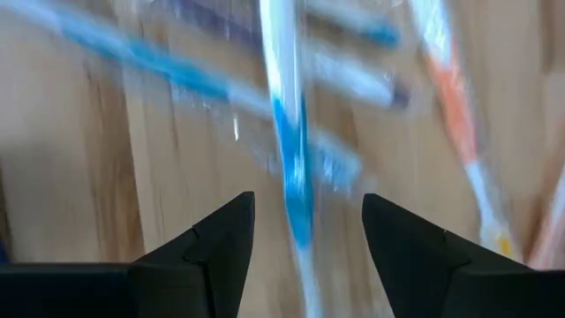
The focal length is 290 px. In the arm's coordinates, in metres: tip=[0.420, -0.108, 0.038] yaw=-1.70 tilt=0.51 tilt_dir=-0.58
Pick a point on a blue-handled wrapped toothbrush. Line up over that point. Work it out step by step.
Blue-handled wrapped toothbrush: at (289, 168)
Going straight down, the gripper lands at: (299, 209)
Gap right in the image ≈ -0.007 m
Gap up in the image ≈ 0.017 m
Image right, in the arm's axes = (cos(yaw), sin(yaw)) = (cos(-1.70), sin(-1.70)) = (-0.129, -0.992)
Image up, in the arm's axes = (-sin(yaw), cos(yaw)) = (0.992, -0.129)
Move = gap right * image right + gap up * image up = -0.007 * (-0.129, -0.992) + 0.017 * (0.992, -0.129) = (0.018, 0.005) m
New position = tip + move = (0.420, -0.108) + (0.018, 0.005) = (0.438, -0.103) m
Length of the move = sqrt(0.018^2 + 0.005^2) = 0.019 m
Lined up before the move (within 0.02 m)? 0.019 < 0.02, so yes
